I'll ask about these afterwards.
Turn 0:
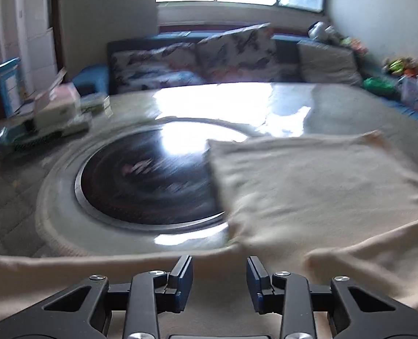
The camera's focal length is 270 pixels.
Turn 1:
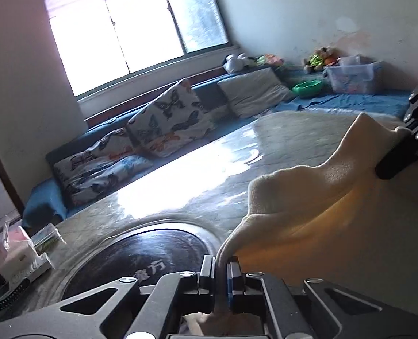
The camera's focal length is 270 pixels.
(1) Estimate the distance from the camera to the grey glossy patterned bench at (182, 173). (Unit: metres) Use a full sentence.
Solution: The estimated depth of the grey glossy patterned bench at (182, 173) from the camera is 0.553 metres.
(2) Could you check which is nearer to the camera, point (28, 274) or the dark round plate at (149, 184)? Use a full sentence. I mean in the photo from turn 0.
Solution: Between point (28, 274) and the dark round plate at (149, 184), the lens is nearest to point (28, 274).
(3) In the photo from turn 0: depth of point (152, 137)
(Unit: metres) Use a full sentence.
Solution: The depth of point (152, 137) is 0.389 metres.
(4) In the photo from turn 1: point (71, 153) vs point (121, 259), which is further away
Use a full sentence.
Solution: Between point (71, 153) and point (121, 259), the greater distance from the camera belongs to point (71, 153).
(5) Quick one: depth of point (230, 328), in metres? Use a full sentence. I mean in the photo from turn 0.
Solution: The camera sees point (230, 328) at a depth of 0.144 metres.
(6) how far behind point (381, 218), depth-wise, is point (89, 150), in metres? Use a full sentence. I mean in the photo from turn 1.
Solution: Measured from the camera, point (89, 150) sits behind point (381, 218) by 1.592 metres.
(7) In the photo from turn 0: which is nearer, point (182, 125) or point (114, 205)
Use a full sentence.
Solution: Of point (182, 125) and point (114, 205), the lower depth value goes to point (114, 205).
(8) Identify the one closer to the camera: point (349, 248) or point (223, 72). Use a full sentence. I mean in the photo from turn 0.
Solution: Of point (349, 248) and point (223, 72), the shallower in depth is point (349, 248).
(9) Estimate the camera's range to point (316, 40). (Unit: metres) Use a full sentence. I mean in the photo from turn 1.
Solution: Point (316, 40) lies at roughly 2.174 metres from the camera.
